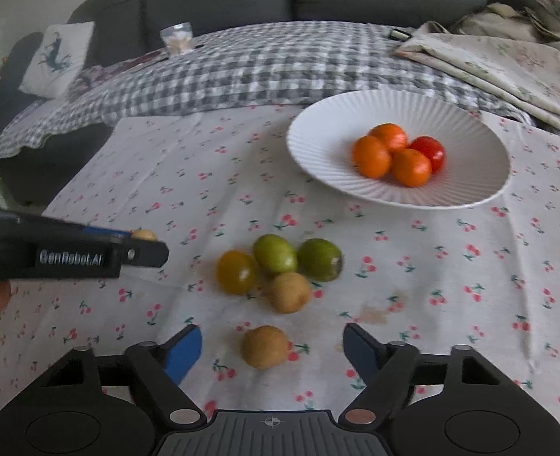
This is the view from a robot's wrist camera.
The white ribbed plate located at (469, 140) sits 10 inches from the camera.
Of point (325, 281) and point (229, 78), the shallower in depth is point (325, 281).
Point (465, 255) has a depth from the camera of 8 inches.
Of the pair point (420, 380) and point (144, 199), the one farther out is point (144, 199).
